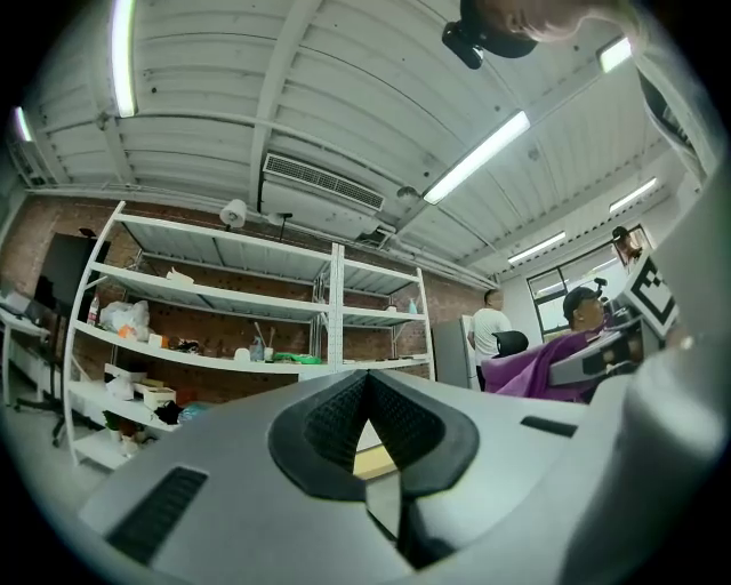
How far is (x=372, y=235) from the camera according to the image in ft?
7.88

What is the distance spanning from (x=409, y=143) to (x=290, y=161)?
3.742 feet

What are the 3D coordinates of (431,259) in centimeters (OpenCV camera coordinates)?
(112.1, -49.7, 282.3)

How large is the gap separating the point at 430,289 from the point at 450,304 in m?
0.64

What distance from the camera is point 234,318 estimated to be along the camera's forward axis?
139.0 cm

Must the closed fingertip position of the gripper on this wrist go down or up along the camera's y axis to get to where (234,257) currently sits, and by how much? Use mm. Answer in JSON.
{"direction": "up", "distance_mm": 331}

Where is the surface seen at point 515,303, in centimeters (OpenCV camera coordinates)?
(410.1, 39.5, 384.4)

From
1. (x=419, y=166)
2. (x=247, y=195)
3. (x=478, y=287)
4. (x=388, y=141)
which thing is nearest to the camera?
(x=388, y=141)

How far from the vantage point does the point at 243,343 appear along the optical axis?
1.37m

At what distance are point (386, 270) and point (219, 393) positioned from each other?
1931 millimetres

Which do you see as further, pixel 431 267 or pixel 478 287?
pixel 478 287

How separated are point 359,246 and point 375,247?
0.753 ft

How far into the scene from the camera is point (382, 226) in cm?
220.7

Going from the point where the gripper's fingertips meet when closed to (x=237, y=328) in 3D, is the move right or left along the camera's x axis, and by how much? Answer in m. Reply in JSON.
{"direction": "left", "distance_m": 1.203}

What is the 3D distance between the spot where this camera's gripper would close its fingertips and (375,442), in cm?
65.5

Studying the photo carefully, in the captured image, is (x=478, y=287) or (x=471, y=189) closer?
(x=471, y=189)

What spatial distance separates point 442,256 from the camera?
3.40 meters

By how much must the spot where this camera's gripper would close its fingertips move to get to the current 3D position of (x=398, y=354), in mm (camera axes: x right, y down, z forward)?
(425, 824, 2084)

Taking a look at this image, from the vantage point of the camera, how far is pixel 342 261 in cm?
142.6

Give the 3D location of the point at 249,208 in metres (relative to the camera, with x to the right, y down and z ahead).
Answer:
(-1.339, -0.931, 1.674)

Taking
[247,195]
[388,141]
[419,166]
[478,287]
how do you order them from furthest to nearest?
[478,287] → [247,195] → [419,166] → [388,141]

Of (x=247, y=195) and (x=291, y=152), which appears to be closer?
(x=291, y=152)

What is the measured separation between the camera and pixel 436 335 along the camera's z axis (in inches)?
97.82

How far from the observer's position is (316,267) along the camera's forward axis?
1557 mm

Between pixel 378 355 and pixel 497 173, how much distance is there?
2.70 metres

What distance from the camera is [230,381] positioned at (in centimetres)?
120.4

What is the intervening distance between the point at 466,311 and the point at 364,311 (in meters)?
3.12
